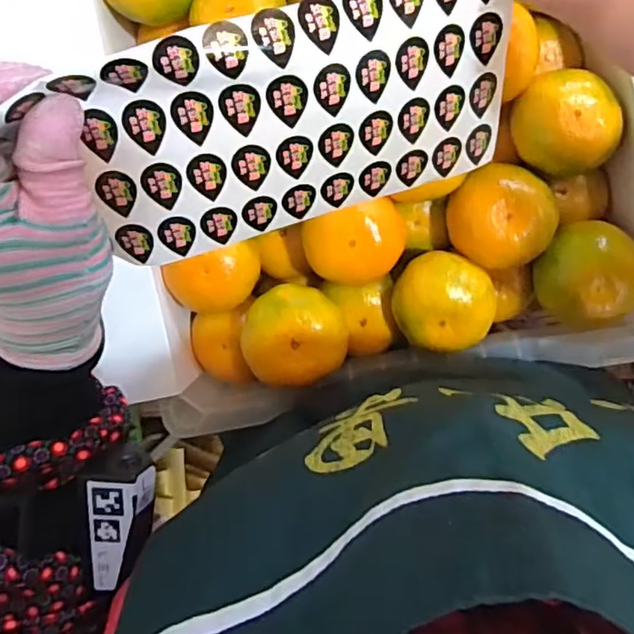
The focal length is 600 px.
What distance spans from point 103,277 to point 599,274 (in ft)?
0.980

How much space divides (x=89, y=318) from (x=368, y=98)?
160 millimetres

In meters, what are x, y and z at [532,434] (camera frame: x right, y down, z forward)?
(0.081, 0.043, 0.234)

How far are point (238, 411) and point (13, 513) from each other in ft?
0.508

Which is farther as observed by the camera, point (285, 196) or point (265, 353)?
point (265, 353)

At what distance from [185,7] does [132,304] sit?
0.200m

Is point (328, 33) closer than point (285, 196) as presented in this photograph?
Yes

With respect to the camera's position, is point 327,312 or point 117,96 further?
point 327,312

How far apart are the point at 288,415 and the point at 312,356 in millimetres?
45

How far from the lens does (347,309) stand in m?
0.423

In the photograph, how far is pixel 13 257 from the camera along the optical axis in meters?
0.230

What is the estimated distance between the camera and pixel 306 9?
8.88 inches

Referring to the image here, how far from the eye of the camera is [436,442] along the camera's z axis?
222 mm

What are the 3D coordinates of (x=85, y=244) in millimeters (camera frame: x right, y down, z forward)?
(-95, -31, 241)

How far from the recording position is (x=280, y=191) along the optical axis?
27.6 cm

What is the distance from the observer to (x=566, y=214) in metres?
0.406

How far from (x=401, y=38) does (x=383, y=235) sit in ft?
0.495

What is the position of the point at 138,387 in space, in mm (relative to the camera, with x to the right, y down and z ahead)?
(-119, 45, 401)

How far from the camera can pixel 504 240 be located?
37.7 centimetres

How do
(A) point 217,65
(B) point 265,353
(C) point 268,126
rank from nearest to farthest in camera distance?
(A) point 217,65, (C) point 268,126, (B) point 265,353

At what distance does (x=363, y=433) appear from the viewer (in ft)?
0.831

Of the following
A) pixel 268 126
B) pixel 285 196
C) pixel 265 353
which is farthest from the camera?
pixel 265 353

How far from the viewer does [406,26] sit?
243 millimetres
